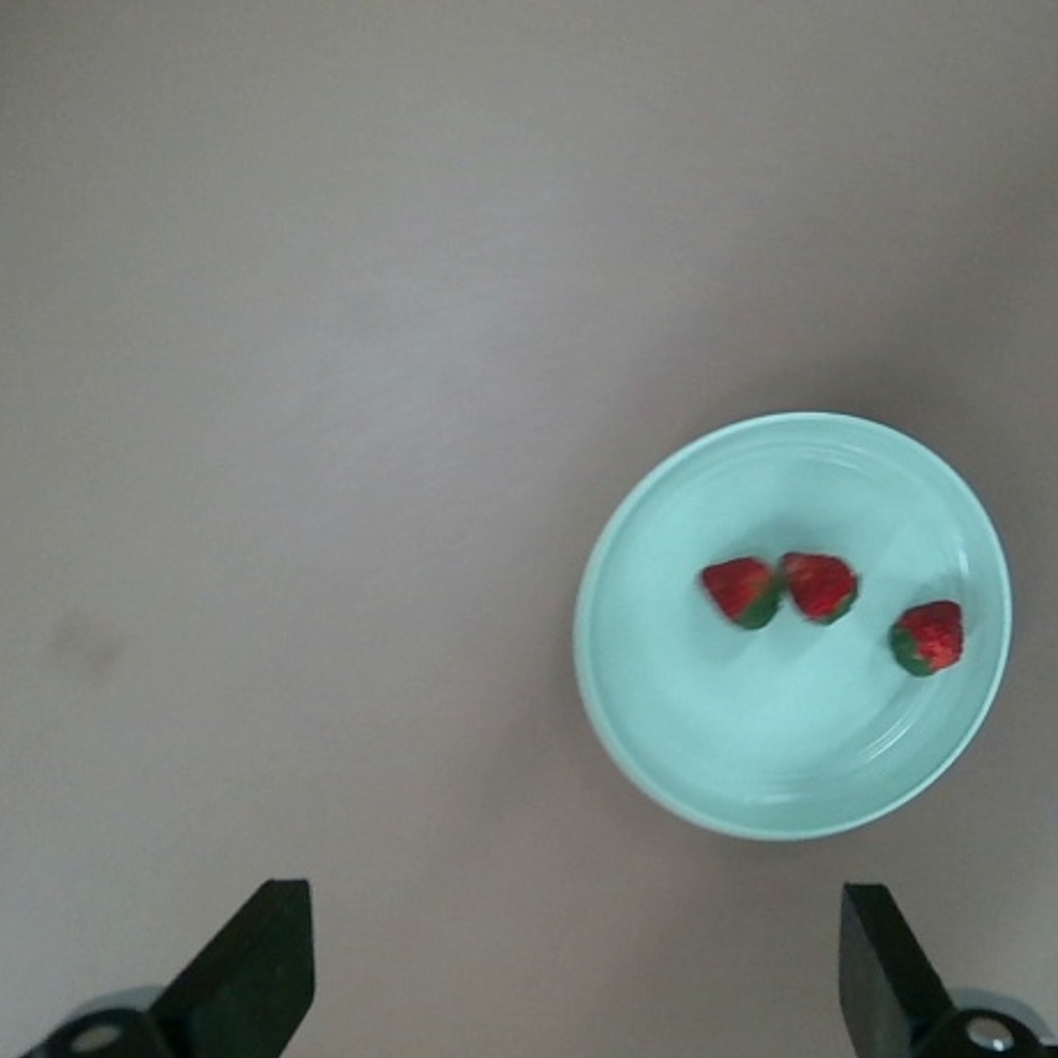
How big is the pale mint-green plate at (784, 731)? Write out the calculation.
Actual span ≈ 20.0 cm
Edges: (575, 625), (1010, 625)
Span in pixels = 1010 − 575 = 435 px
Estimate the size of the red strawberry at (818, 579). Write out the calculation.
Actual span ≈ 3.0 cm
Edges: (818, 554), (818, 621)
Span in pixels = 621 − 554 = 67 px
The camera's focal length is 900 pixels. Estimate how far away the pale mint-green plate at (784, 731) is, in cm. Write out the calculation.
Distance from the camera = focal length × actual span / span in pixels = 900 × 20.0 / 435 = 41.4 cm
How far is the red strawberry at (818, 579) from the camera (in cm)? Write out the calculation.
Distance from the camera = focal length × actual span / span in pixels = 900 × 3.0 / 67 = 40.3 cm
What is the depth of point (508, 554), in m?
0.413
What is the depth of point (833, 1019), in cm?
46.8
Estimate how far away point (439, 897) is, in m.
0.440
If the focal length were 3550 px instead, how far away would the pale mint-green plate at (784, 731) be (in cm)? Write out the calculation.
Distance from the camera = focal length × actual span / span in pixels = 3550 × 20.0 / 435 = 163.2 cm
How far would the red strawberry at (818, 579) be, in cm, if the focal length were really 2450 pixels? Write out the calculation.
Distance from the camera = focal length × actual span / span in pixels = 2450 × 3.0 / 67 = 109.7 cm
